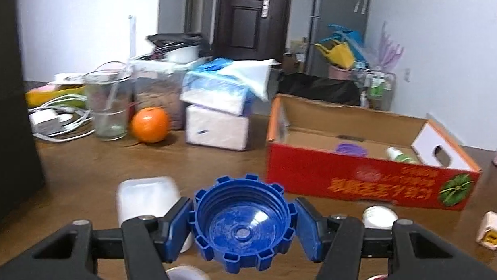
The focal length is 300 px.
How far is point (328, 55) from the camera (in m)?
2.705
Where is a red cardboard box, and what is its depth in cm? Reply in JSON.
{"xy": [305, 129], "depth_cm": 59.3}
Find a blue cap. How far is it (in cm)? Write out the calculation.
Pixel: (242, 220)
Edge pixels: (191, 227), (296, 219)
Apparent size = √((296 - 191)² + (227 - 219)²) = 105 px
Real size ≈ 4.8 cm
Depth = focal length · real size / apparent size = 300 · 4.8 / 105 = 13.7 cm
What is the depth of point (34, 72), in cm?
284.6
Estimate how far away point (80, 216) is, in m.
0.302
